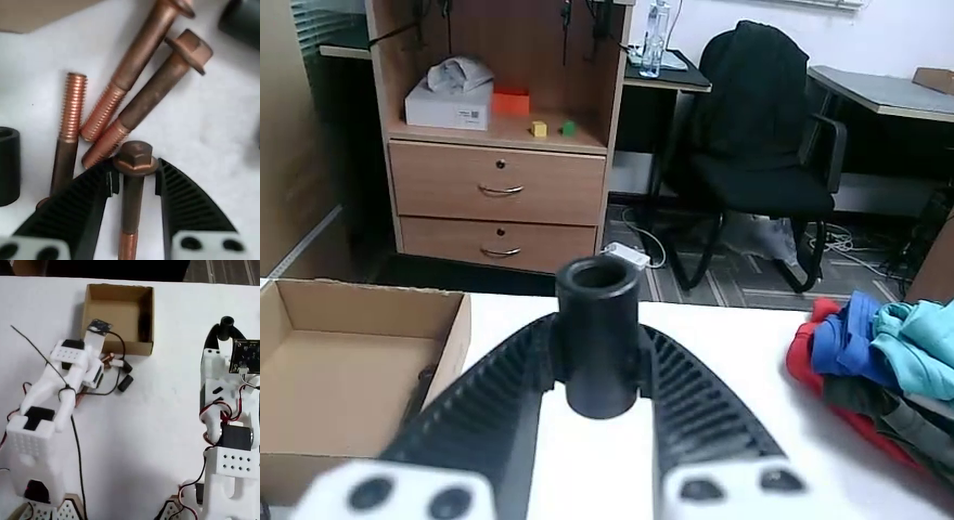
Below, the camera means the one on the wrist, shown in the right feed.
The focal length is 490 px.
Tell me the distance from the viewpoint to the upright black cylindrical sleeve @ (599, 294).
Looks like 0.4 feet.
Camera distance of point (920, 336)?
Close to 1.2 feet.
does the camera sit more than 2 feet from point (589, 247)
Yep.
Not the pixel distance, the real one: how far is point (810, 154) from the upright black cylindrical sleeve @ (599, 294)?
About 7.3 feet.
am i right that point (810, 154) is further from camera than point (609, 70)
Yep.
